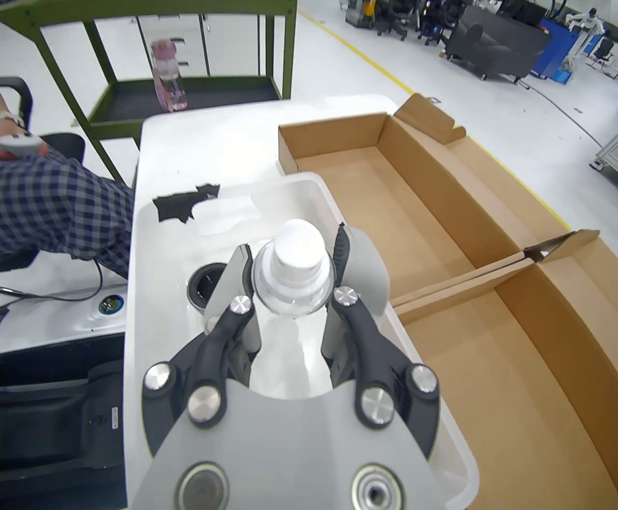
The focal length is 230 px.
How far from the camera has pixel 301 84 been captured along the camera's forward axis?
78.28 inches

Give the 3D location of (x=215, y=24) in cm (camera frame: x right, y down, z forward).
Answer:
(-54.6, -145.0, 145.4)

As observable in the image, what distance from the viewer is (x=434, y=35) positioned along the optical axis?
10.178ft

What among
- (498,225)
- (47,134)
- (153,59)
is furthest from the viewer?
(153,59)

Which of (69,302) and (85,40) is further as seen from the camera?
(85,40)

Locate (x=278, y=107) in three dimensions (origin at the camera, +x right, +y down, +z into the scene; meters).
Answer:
(-0.046, -0.312, 0.527)

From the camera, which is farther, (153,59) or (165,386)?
(153,59)

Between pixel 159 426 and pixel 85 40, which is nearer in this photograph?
pixel 159 426

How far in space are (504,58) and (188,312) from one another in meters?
3.717

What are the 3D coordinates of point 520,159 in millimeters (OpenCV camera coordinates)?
(1668, -627, 1597)

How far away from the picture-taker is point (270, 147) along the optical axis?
44.6 cm

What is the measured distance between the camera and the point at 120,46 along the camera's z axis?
2266 millimetres

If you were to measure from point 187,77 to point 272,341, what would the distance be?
1067mm

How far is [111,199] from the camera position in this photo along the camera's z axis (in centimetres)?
41.0

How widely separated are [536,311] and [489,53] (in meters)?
3.465

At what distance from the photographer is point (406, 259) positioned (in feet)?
1.037

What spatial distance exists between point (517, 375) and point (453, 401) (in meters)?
0.091

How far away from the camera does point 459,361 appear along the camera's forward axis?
0.805 ft

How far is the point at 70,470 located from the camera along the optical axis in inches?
15.21

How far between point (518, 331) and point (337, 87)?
7.549ft

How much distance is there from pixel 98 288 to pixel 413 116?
753mm

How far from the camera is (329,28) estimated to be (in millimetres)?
3117

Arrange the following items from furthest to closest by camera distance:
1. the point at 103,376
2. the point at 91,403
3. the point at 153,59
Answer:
the point at 153,59
the point at 103,376
the point at 91,403
